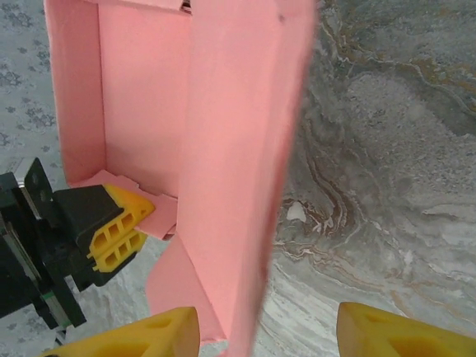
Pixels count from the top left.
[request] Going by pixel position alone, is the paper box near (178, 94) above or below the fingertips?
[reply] above
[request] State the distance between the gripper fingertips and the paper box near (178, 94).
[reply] around 18.5 centimeters
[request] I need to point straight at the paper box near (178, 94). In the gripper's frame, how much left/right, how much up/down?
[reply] 6.2 centimeters to the left, then 4.1 centimeters up
